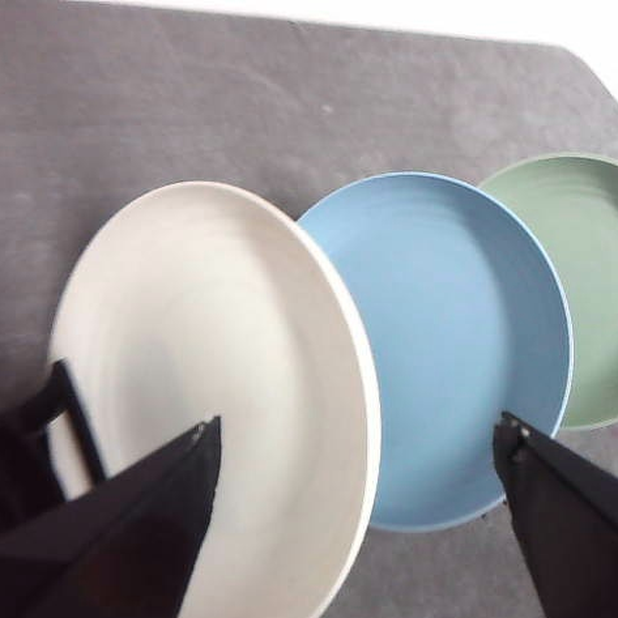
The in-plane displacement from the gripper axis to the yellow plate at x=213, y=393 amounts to 0.071 metres left and 0.066 metres down.
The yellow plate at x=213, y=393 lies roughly 0.172 metres from the fingertips.
